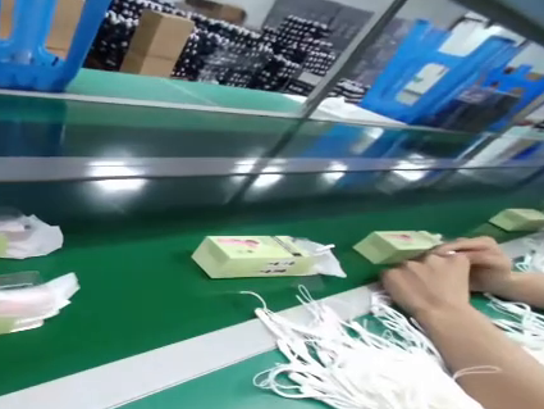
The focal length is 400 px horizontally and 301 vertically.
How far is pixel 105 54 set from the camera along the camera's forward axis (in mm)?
4462

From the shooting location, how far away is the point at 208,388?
311 mm

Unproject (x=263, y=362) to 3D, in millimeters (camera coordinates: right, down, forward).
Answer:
(3, 183, 372)

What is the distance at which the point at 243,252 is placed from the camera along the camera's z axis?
1.585 feet

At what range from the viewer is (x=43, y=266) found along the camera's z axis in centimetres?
36.5

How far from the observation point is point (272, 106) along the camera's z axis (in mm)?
1773

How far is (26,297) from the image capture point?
25.7 centimetres

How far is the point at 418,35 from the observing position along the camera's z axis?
8.331 feet

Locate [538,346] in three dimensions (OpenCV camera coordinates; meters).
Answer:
(0.304, 0.239, 0.655)

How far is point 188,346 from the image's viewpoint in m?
0.349

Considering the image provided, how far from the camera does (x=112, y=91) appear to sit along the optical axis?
120.2 cm
